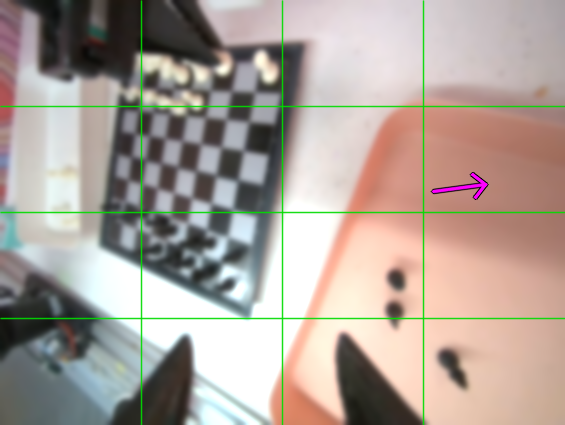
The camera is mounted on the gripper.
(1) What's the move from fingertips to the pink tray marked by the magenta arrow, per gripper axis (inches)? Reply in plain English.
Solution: About 6.5 in to the right, 1.0 in up and 4.0 in forward.
